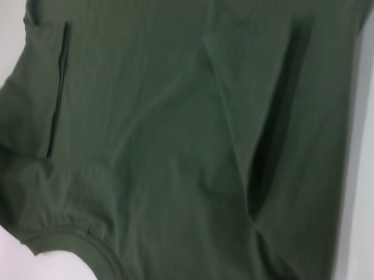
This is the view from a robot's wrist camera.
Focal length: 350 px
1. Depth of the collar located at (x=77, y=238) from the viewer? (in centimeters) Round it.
38 centimetres
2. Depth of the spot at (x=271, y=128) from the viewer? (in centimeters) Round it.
26 centimetres
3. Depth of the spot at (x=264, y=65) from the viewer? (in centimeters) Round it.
27 centimetres
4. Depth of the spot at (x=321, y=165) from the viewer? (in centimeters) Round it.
23 centimetres
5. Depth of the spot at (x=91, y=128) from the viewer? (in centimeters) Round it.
40 centimetres
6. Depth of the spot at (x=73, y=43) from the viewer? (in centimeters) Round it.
46 centimetres
